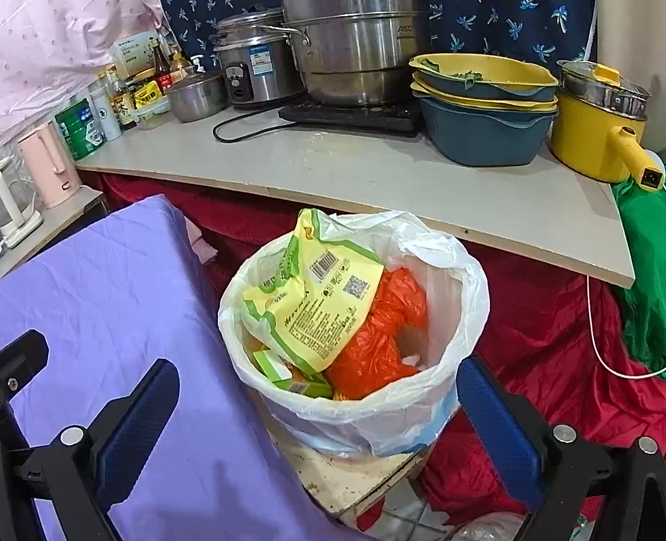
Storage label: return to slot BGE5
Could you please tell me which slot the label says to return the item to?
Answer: Slot BGE5.
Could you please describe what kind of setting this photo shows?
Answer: It looks like an indoor cooking area with pots, bottles and basins.
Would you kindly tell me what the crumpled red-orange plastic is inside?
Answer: It is inside the bin lined with a white bag.
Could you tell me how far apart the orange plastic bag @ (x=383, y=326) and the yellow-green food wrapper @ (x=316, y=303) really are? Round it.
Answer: approx. 0.08 metres
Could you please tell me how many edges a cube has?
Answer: A cube has 12 edges.
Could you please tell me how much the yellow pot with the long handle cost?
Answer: I'm sorry, but I can't tell the pot's price from a photo.
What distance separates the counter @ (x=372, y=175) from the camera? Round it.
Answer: approx. 0.47 metres
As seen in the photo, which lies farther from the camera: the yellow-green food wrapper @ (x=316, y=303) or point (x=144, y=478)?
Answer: the yellow-green food wrapper @ (x=316, y=303)
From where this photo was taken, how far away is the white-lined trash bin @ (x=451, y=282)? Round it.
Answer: approx. 0.34 metres
